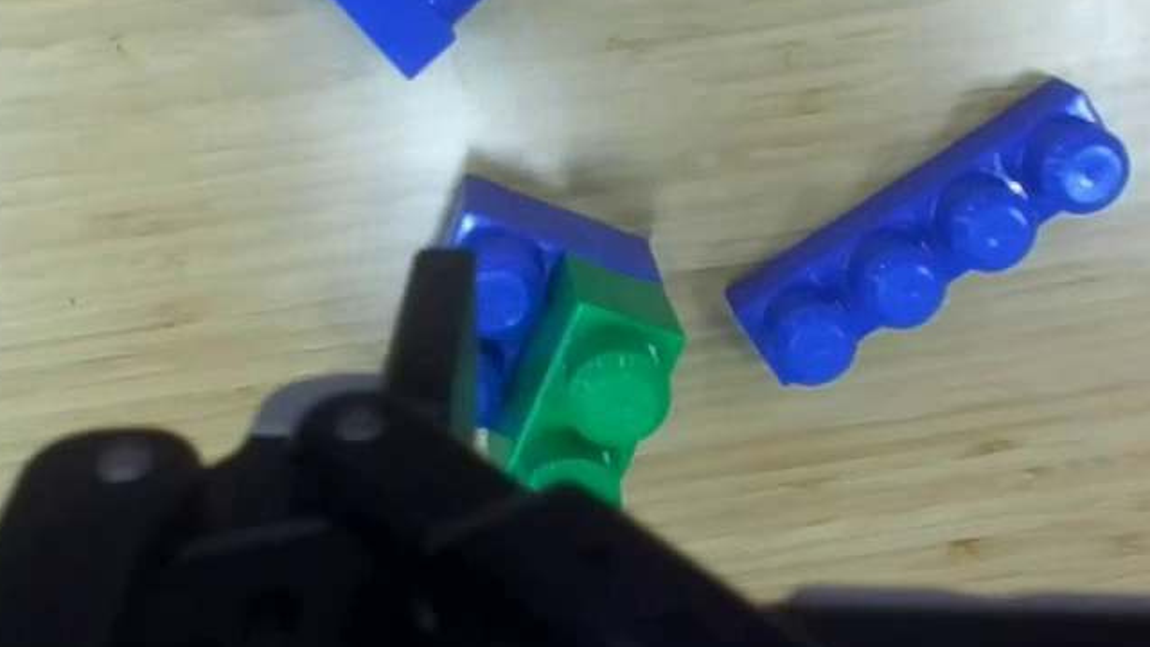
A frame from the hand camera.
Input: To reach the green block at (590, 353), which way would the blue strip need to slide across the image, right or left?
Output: left
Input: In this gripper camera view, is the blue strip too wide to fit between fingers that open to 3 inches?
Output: No.
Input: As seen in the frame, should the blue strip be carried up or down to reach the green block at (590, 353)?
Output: down
